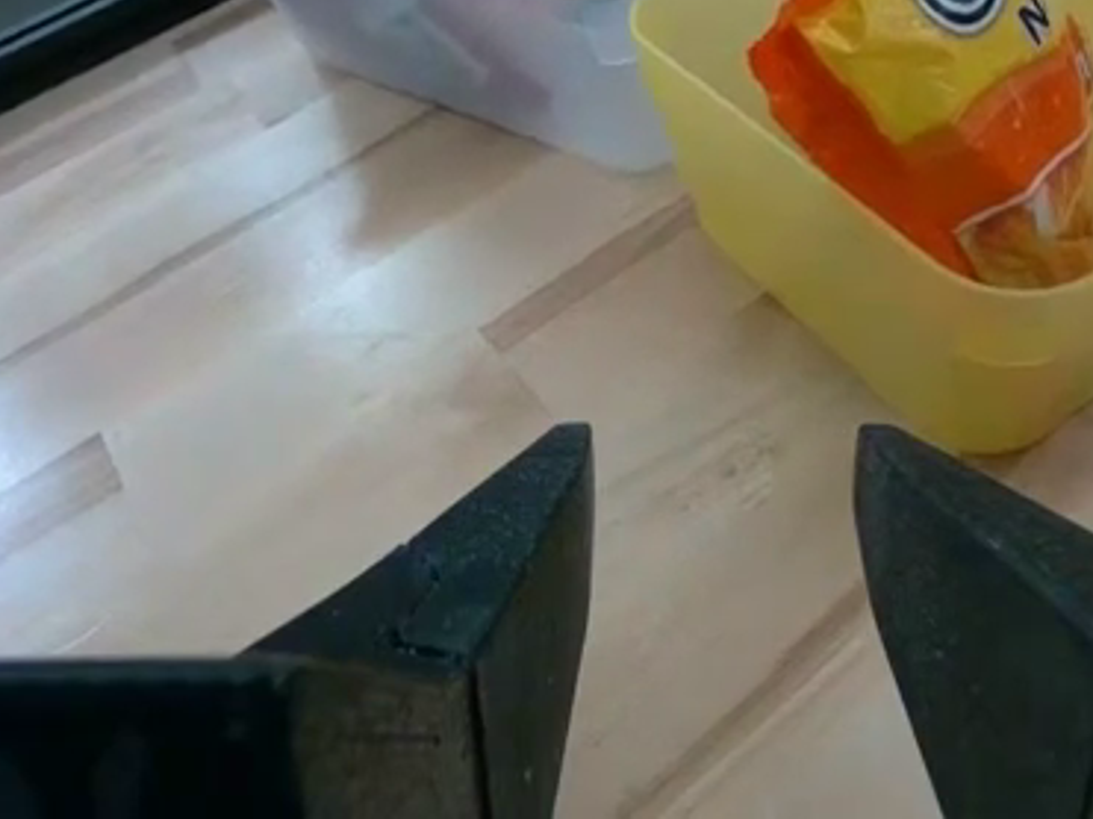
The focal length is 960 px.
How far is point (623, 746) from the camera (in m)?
0.182
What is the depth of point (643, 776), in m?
0.178
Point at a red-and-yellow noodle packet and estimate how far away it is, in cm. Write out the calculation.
Pixel: (920, 66)
Opposite edges: (836, 182), (1073, 22)
Apparent span = √((1073 - 836)² + (182 - 22)²) = 286 px
True span ≈ 5.3 cm
Distance from the camera = focal length × true span / apparent span = 960 × 5.3 / 286 = 17.8 cm
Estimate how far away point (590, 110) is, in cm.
27.3
